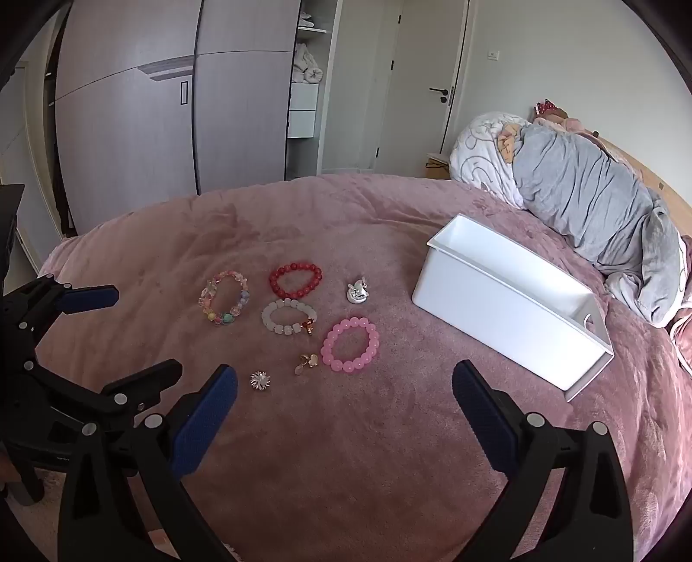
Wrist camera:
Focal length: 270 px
Prompt: Which is further off, pixel (442, 148) or pixel (180, 195)?
Response: Pixel (442, 148) is farther.

Prompt: Can you see whether pixel (396, 365) or pixel (514, 199) is farther from the camera?
Response: Pixel (514, 199) is the more distant one.

Prompt: Compute the depth of pixel (179, 87) in camera coordinates. Answer in cm.
Response: Roughly 91.0 cm from the viewpoint.

Prompt: please estimate depth for pixel (369, 346)
Answer in cm.
Response: Its depth is about 29.5 cm.

Prompt: Quick one: depth of pixel (379, 356), in cm?
Response: Roughly 28.8 cm.

